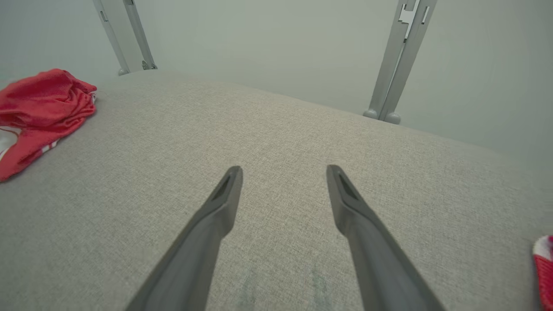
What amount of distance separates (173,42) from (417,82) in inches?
32.95

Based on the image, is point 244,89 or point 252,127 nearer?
point 252,127

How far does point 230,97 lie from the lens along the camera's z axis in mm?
381

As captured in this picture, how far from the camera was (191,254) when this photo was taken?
0.062m

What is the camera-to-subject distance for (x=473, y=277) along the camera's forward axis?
0.150 metres

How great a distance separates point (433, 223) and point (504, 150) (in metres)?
0.527

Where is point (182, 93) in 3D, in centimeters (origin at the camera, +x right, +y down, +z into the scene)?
(-17.3, -11.3, 39.0)

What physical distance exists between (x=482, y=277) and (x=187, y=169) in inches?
10.81

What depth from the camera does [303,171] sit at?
0.757ft

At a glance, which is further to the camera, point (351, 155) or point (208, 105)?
point (208, 105)

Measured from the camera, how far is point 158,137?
11.10 inches

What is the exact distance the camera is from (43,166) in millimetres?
250

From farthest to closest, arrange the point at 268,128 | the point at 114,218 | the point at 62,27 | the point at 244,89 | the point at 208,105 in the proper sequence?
1. the point at 62,27
2. the point at 244,89
3. the point at 208,105
4. the point at 268,128
5. the point at 114,218

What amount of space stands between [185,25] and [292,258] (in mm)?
845

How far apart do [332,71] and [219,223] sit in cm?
60.3

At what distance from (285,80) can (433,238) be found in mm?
598

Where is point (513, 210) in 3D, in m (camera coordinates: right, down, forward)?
(0.229, 0.054, 0.197)

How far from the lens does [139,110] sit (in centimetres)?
34.1

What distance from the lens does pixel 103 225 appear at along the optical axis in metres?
0.188

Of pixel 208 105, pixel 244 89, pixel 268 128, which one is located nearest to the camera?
pixel 268 128

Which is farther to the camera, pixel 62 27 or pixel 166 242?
pixel 62 27

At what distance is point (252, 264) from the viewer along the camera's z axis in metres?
0.159

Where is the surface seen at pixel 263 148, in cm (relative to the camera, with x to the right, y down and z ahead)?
(-1.6, -0.7, 26.1)
